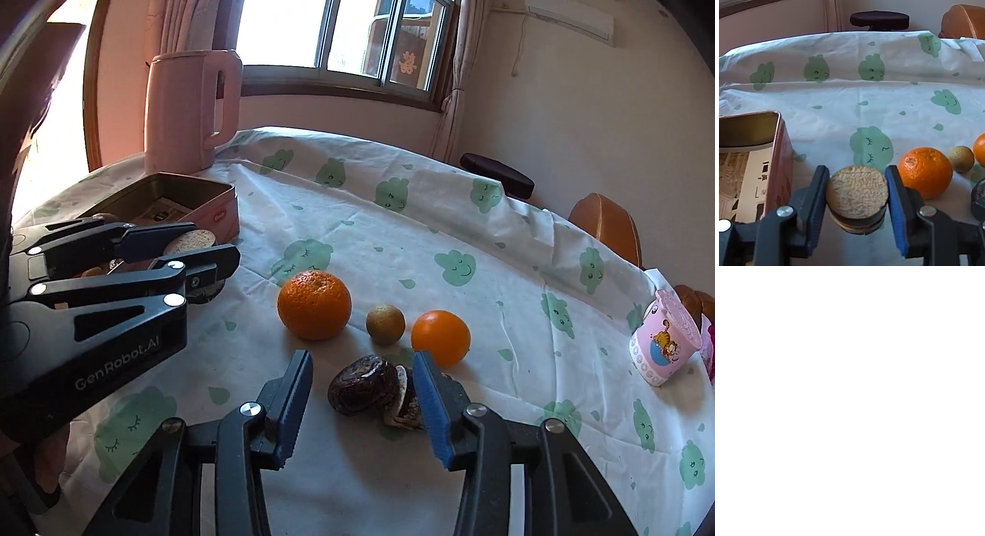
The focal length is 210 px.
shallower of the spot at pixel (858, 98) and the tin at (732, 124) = the tin at (732, 124)
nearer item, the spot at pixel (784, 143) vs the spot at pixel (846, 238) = the spot at pixel (846, 238)
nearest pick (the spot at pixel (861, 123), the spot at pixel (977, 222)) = the spot at pixel (977, 222)
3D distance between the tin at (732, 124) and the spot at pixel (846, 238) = 16cm
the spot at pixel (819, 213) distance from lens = 9cm
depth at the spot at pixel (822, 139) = 23cm
